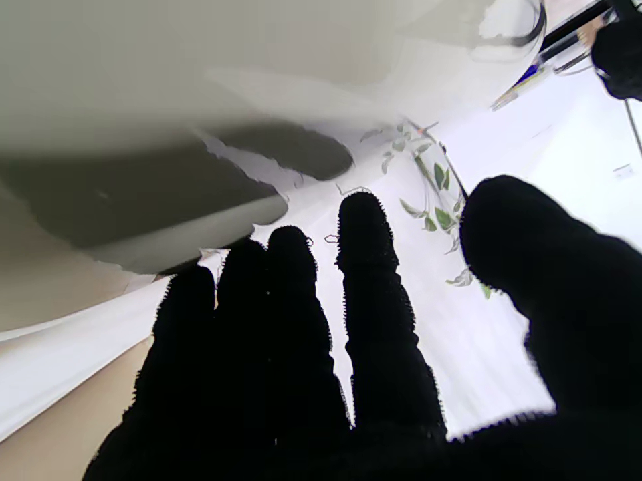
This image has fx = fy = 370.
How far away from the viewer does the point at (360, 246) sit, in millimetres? 112 mm
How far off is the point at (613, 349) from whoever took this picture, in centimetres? 5.7 cm
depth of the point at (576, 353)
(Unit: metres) 0.061 m
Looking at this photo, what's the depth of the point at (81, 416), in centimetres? 28.9 cm
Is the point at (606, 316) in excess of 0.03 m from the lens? Yes
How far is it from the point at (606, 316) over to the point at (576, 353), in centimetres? 0.7 cm
